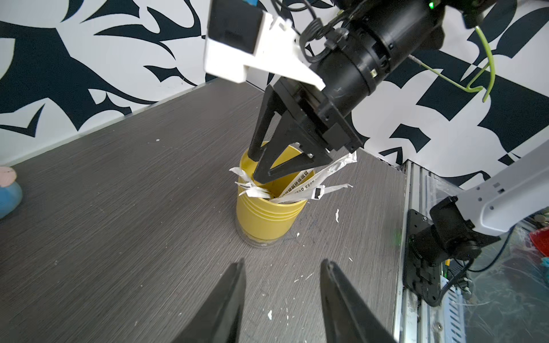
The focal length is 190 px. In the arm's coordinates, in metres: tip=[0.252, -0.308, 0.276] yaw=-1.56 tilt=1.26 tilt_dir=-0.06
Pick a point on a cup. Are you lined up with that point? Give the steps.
Cup: at (268, 216)
Spot straight below the gripper: (240, 335)
Error right in the image ≈ 0.012 m
Error up in the image ≈ 0.109 m
Image right, in the arm's axes = (cos(yaw), sin(yaw)) = (cos(-1.56), sin(-1.56)) = (0.011, -1.000)
Image up, in the arm's axes = (-sin(yaw), cos(yaw)) = (1.000, 0.011)
Move = error right * image right + error up * image up = 0.012 * (0.011, -1.000) + 0.109 * (1.000, 0.011) = (0.109, -0.011) m
Goal = tip + move = (0.252, -0.308) + (0.109, -0.011) = (0.361, -0.319) m
Length of the move = sqrt(0.109^2 + (-0.011)^2) = 0.110 m
Lined up (within 0.02 m)? 0.110 >= 0.02, so no
